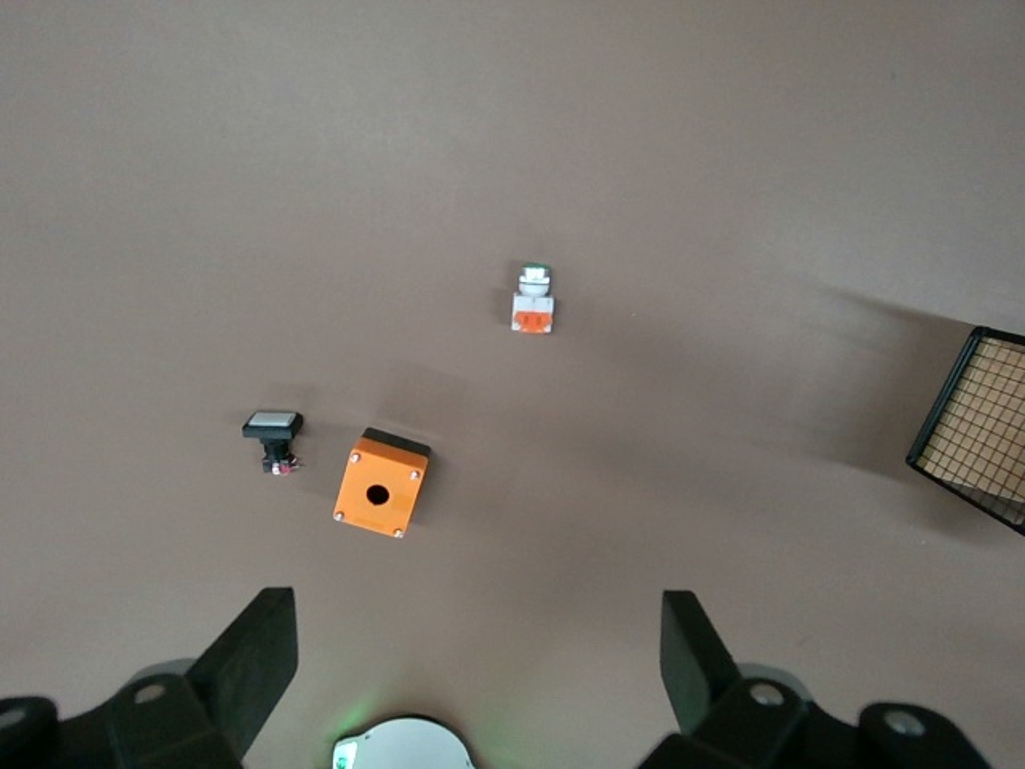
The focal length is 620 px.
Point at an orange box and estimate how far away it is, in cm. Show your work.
Position in the image: (386, 471)
Edges: (367, 529), (396, 436)
Span in the image = sqrt((396 - 367)^2 + (529 - 436)^2) = 97 px
True span ≈ 9.6 cm
Distance from the camera = focal length * true span / span in the image = 620 * 9.6 / 97 = 61.4 cm
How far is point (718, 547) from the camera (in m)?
0.69
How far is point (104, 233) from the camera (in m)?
0.58
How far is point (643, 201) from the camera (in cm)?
58.4
